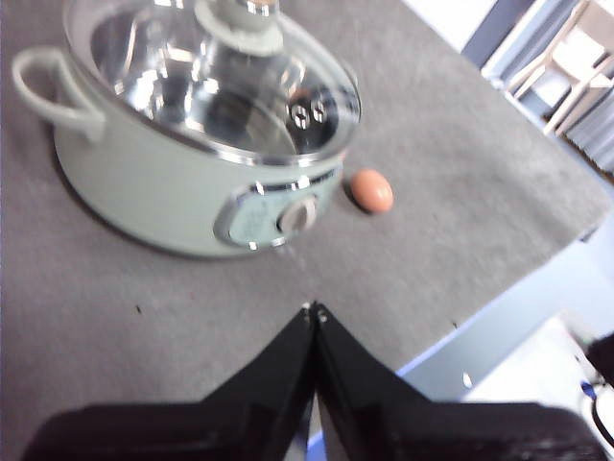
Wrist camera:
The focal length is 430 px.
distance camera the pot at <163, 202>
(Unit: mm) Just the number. 309
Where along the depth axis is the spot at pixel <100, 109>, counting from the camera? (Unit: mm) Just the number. 277
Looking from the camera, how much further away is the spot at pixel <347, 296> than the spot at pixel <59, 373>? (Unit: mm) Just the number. 146
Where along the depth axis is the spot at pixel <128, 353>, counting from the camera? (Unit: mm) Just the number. 314
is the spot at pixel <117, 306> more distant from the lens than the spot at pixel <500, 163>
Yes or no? No
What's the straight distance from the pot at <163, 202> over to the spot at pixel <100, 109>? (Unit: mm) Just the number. 71
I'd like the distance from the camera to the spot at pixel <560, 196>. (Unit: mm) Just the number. 777
